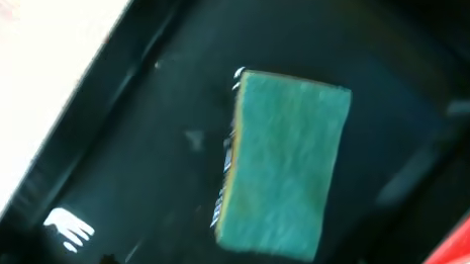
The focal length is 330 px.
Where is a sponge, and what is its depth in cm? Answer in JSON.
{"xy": [284, 166], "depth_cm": 16.2}
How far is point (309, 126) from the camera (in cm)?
15.8
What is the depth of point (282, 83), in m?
0.16
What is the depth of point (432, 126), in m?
0.19
